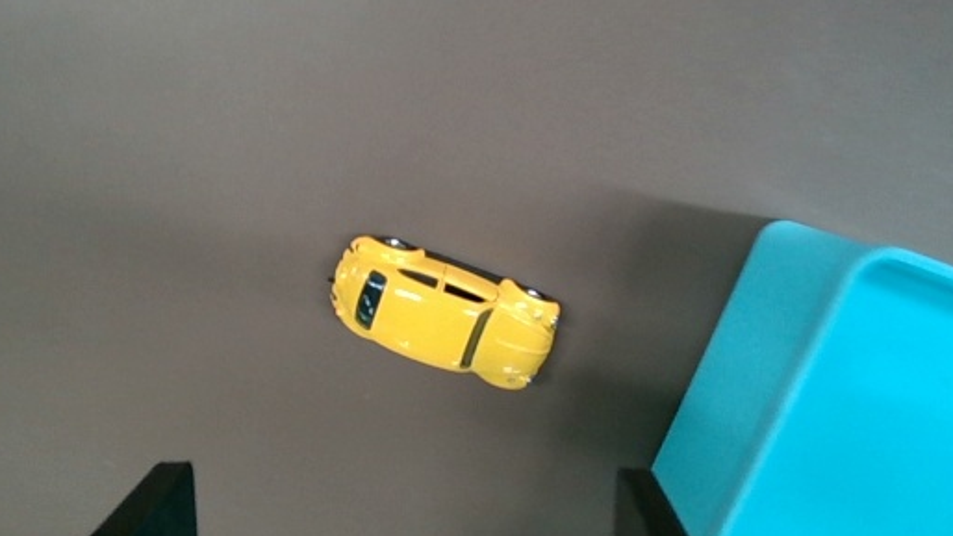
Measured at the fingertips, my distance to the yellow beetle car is 0.158 m.
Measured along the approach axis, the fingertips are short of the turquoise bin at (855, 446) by 0.181 m.
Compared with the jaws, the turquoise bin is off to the right.
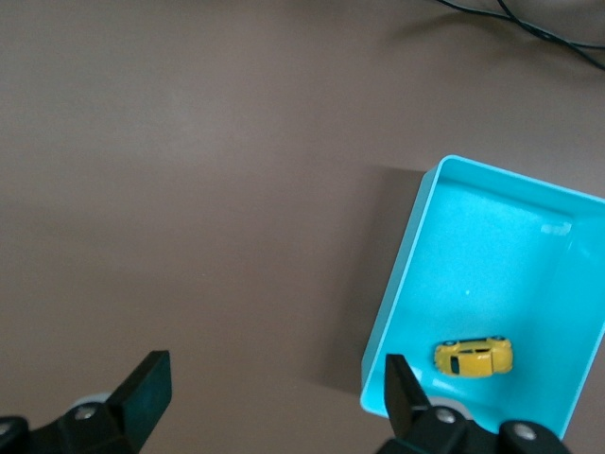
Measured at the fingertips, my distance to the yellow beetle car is 0.429 m.
